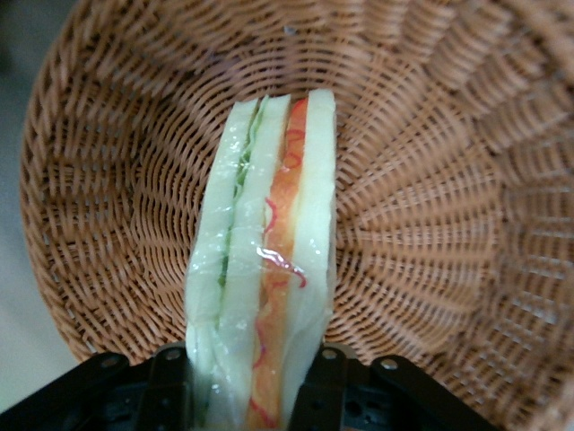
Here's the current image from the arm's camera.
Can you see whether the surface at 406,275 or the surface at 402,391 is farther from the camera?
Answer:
The surface at 406,275.
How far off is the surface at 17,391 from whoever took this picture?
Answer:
31.0 cm.
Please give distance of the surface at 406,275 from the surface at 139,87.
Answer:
17.6 cm.
